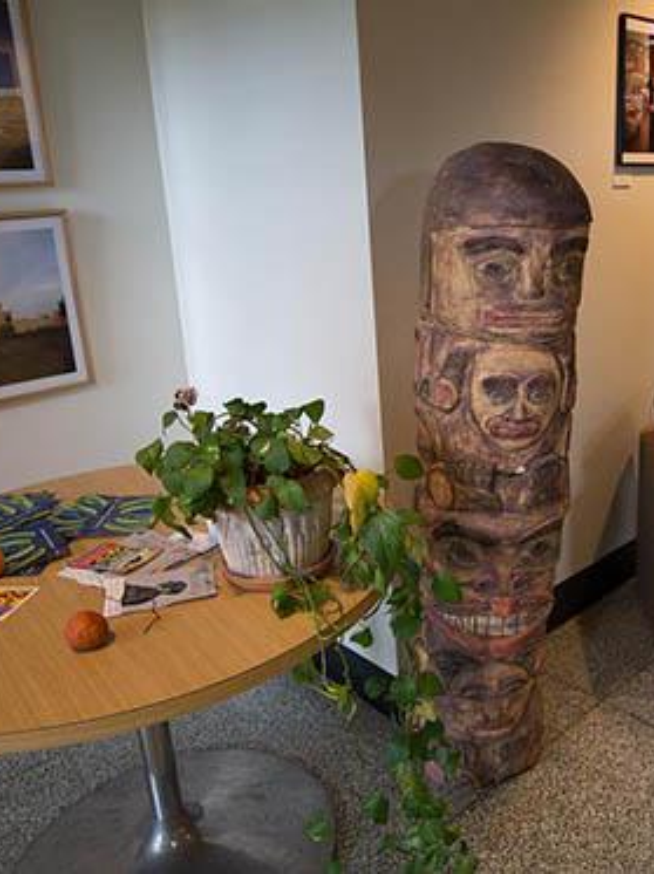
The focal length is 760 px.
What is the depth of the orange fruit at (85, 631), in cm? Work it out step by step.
Endpoints: (64, 631), (110, 631)
True size: about 7.5 cm
Apparent size = 110 - 64 = 46 px
Distance from the camera = focal length * true size / apparent size = 760 * 7.5 / 46 = 123.9 cm
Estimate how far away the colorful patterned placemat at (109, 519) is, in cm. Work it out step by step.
Endpoints: (50, 519), (154, 513)
True size: about 23.2 cm
Apparent size = sqrt((154 - 50)^2 + (519 - 513)^2) = 104 px
Distance from the camera = focal length * true size / apparent size = 760 * 23.2 / 104 = 169.5 cm
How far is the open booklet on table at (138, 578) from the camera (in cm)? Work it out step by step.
Endpoints: (59, 575), (214, 544)
True size: about 30.6 cm
Apparent size = sqrt((214 - 59)^2 + (575 - 544)^2) = 158 px
Distance from the camera = focal length * true size / apparent size = 760 * 30.6 / 158 = 147.2 cm
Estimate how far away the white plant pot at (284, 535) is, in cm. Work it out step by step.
Endpoints: (220, 556), (335, 509)
True size: about 22.3 cm
Apparent size = sqrt((335 - 220)^2 + (556 - 509)^2) = 124 px
Distance from the camera = focal length * true size / apparent size = 760 * 22.3 / 124 = 136.7 cm
